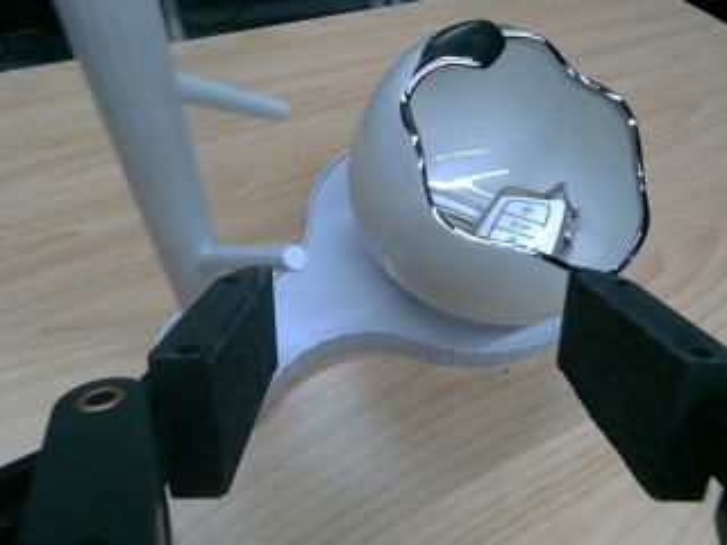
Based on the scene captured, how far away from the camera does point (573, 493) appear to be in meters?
0.205

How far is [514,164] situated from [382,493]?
0.171 meters

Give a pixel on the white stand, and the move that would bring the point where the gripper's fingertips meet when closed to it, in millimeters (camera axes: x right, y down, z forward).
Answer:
(369, 325), offset (-9, 17, 118)

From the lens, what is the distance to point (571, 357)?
0.096 meters

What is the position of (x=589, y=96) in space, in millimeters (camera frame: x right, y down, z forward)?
(109, -85, 234)

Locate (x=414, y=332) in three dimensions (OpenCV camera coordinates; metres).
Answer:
(0.024, 0.028, 0.231)

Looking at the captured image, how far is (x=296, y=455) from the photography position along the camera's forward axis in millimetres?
207

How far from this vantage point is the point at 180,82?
12.8cm

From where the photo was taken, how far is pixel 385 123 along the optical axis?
183 millimetres

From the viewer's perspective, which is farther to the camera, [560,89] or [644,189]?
[560,89]

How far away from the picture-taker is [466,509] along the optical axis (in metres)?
0.198

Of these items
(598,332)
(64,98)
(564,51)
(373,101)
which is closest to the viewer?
(598,332)

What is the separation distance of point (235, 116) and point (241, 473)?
0.786ft

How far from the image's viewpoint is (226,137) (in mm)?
328

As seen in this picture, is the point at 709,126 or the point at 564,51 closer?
the point at 709,126

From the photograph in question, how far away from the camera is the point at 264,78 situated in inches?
14.73

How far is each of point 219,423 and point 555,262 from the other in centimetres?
13.3

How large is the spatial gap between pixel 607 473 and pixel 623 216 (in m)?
0.114
